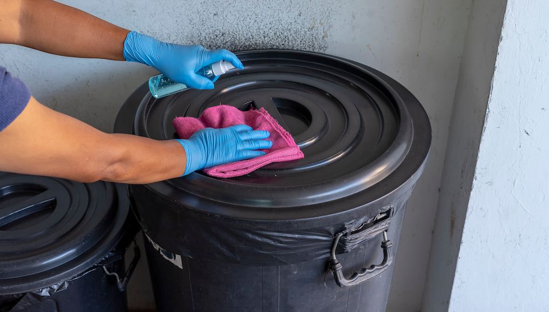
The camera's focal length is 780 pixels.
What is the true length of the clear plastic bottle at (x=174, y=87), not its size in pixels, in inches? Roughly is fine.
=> 6 in or so.
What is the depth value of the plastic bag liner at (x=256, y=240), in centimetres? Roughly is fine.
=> Maybe 127 cm.
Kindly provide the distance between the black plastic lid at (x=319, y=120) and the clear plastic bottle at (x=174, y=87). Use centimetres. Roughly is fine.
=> About 29 cm, straight-line.
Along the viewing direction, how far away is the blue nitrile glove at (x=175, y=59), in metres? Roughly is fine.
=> Close to 1.45 m.
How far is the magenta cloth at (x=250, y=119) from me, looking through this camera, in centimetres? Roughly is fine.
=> That's 144 cm.
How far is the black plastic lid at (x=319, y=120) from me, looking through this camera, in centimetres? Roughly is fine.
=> 146 cm, roughly.
